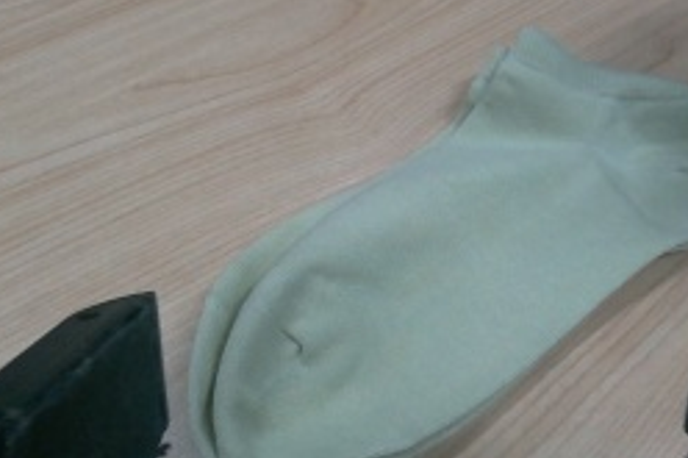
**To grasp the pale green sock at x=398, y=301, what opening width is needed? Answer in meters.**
My estimate is 0.070m.

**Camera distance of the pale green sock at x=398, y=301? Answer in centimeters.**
That's 17.2cm.

